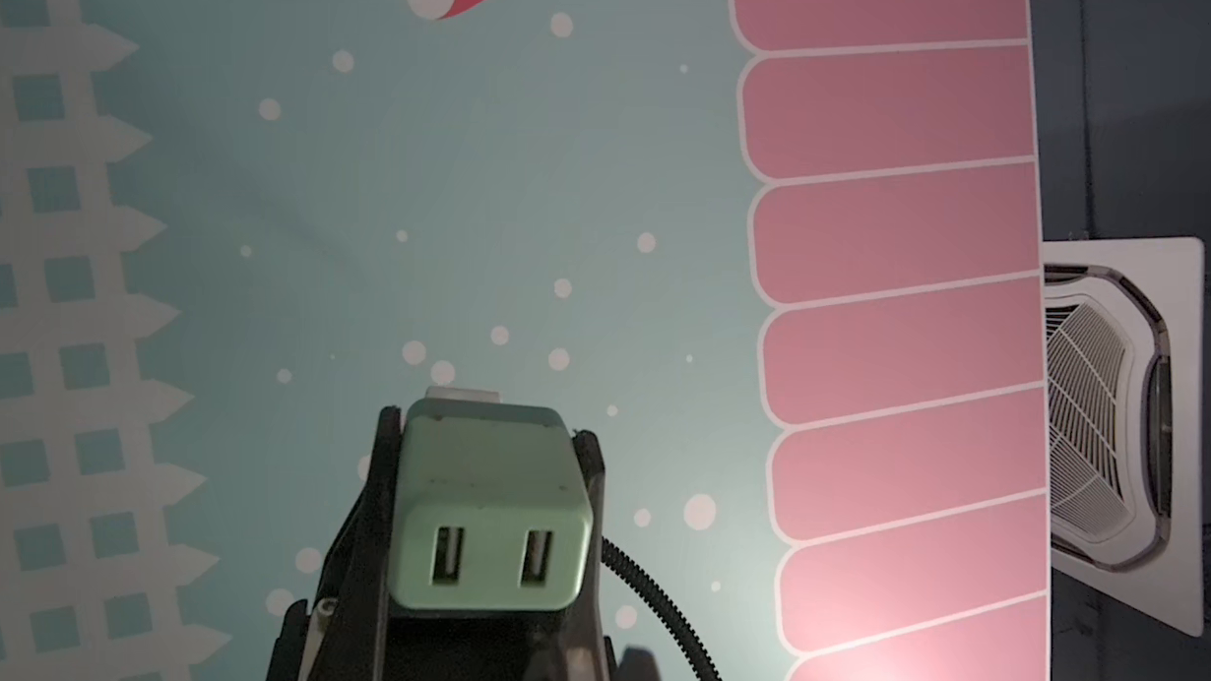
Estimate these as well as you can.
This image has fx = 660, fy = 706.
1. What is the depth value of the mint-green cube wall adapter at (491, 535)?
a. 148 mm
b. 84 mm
a.
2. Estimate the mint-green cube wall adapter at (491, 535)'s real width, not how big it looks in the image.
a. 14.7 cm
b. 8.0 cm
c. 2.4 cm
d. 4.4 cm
d.
